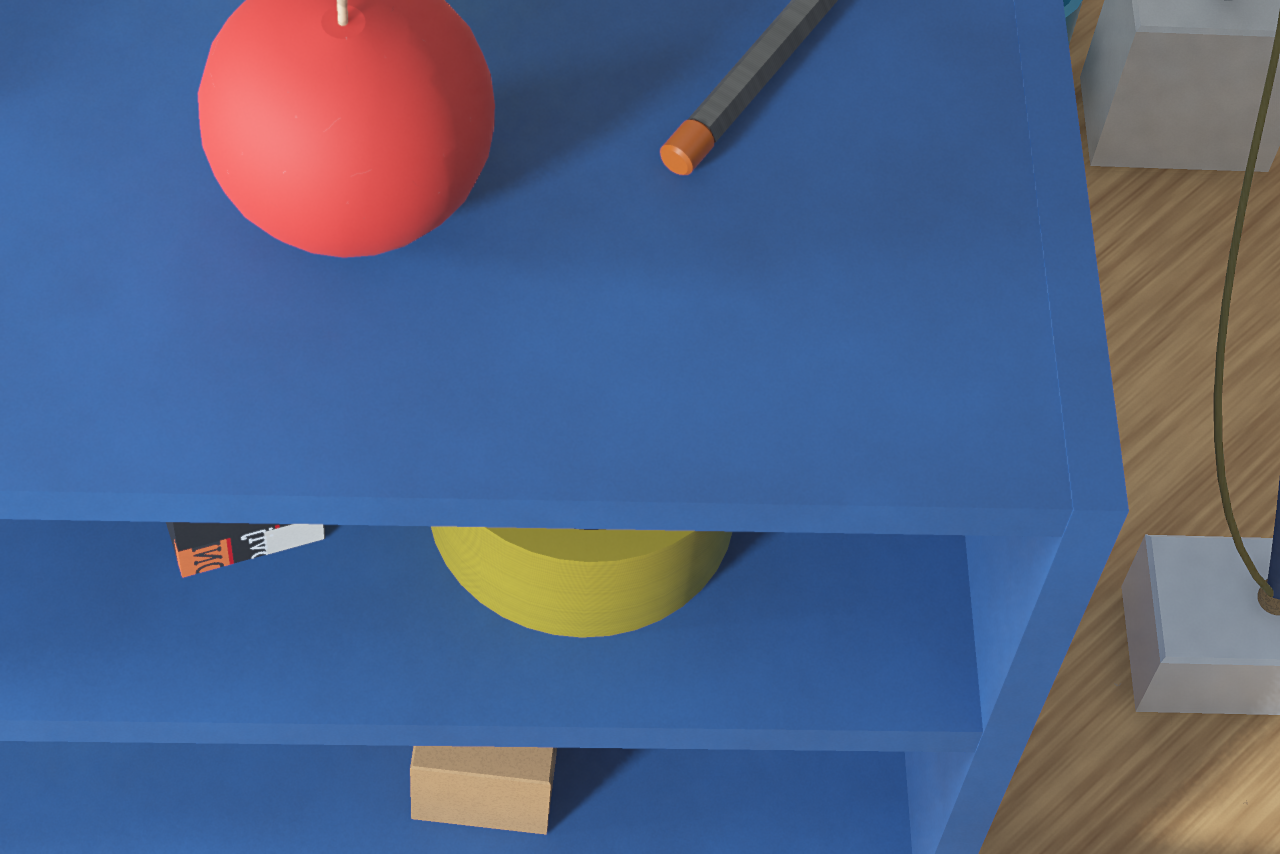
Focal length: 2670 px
From where the picture was taken, the spot at (333,299) is about 71.5 centimeters away.
The camera depth at the spot at (583,271) is 72.5 centimeters.
From where the picture was taken, the spot at (1184,97) is about 124.5 centimeters away.
The distance of the spot at (333,299) from the spot at (1177,62) is about 62.0 centimeters.
The spot at (679,244) lies at roughly 73.1 centimeters from the camera.
Between the spot at (583,271) and the spot at (1184,97), the distance is 59.6 centimeters.
